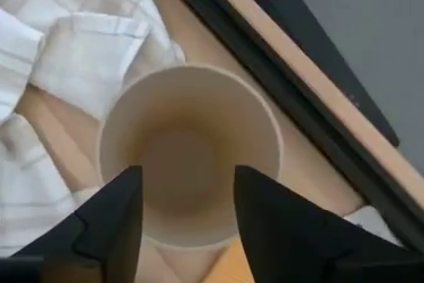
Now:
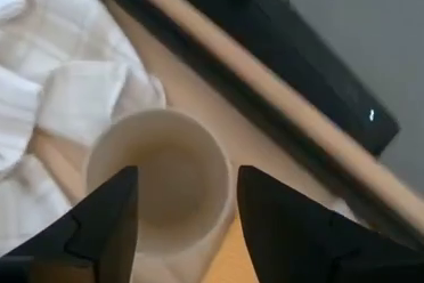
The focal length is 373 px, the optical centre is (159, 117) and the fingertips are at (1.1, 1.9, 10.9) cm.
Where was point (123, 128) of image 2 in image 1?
[136, 94]
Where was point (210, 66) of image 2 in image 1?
[241, 39]
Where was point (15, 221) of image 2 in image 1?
out of view
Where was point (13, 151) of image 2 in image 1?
[0, 106]
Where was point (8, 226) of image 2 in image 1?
out of view
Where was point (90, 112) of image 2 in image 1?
[98, 73]
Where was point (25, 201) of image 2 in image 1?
[9, 167]
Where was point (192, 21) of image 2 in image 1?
out of view
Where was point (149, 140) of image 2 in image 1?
[163, 112]
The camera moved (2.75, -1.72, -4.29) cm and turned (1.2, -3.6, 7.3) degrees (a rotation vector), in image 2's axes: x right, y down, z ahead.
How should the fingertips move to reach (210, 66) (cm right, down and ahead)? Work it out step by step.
Same point in image 1: (241, 39)
Lens distortion: small
Corrected for the turn = (241, 39) rotated by (-1.2, 3.6, -7.3) degrees = (255, 35)
Parallax in x = 255 - 210 = 45 px
Pixels from centre = 255 - 159 = 96 px
Depth = (focal length * move right - pixels from centre * move ahead) / parallax = (373 * 2.75 - 96 * (-4.29)) / 45 = (1025.75 - (-411.84)) / 45 = 1437.59 / 45 = 31.9 cm
Right of the camera = (x - centre x) * depth / focal length = (210 - 159) * 31.9 / 373 = 4.4 cm
Down from the camera = (y - centre y) * depth / focal length = (66 - 117) * 31.9 / 373 = -4.4 cm
From the fingertips = (right, down, depth) - fingertips = (4.4, -4.4, 31.9) - (1.1, 1.9, 10.9) = (3.3, -6.3, 21.0) cm
Between the fingers? no
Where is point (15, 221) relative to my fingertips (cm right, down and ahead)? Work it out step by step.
Same point in image 1: out of view, so can't triangulate
Depth by eye ≈ 27.4 cm
Right of the camera = (x - centre x) * depth / focal length = (15 - 159) * 27.4 / 373 = -10.6 cm
Down from the camera = (y - centre y) * depth / focal length = (221 - 117) * 27.4 / 373 = 7.6 cm
From the fingertips = (right, down, depth) - fingertips = (-10.6, 7.6, 27.4) - (1.1, 1.9, 10.9) = (-11.7, 5.7, 16.5) cm
Between the fingers? no
